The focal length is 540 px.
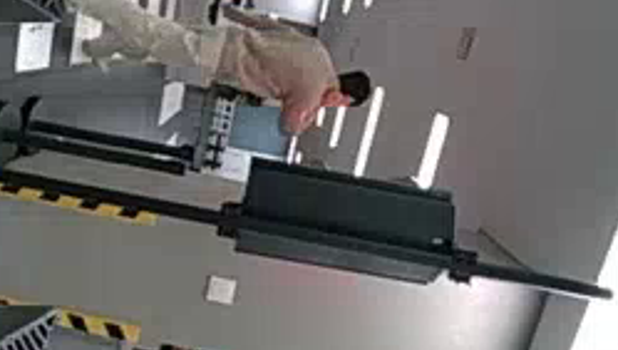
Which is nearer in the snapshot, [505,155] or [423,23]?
[505,155]

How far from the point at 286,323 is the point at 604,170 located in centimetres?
155.7

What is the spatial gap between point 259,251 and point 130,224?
0.867 m

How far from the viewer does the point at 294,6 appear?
9160mm

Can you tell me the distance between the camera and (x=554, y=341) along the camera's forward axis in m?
2.489

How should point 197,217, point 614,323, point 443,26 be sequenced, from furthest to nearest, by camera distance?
point 443,26
point 614,323
point 197,217

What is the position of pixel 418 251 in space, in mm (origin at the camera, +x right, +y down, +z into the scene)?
(340, 245, 1765)

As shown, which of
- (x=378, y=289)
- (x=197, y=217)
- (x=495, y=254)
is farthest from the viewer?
(x=495, y=254)

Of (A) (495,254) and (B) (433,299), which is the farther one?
(A) (495,254)

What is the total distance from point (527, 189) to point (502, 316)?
0.757 meters

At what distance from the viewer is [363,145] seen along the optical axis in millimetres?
6583

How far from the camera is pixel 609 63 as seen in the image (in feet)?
8.438

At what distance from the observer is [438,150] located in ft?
14.204

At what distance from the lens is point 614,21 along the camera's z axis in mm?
2594

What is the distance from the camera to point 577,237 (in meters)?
2.546

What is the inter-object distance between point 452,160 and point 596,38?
58.61 inches

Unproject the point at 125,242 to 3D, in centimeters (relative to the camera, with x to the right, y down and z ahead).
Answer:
(-84.1, 30.6, 238.1)

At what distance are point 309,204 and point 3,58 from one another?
1.487 metres

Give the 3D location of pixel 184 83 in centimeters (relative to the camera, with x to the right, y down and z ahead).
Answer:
(-163.7, -120.6, 688.8)

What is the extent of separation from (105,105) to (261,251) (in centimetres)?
255.3

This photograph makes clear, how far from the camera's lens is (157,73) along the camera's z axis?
219.31 inches

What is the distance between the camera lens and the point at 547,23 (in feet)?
10.385

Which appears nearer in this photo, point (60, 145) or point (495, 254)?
point (60, 145)
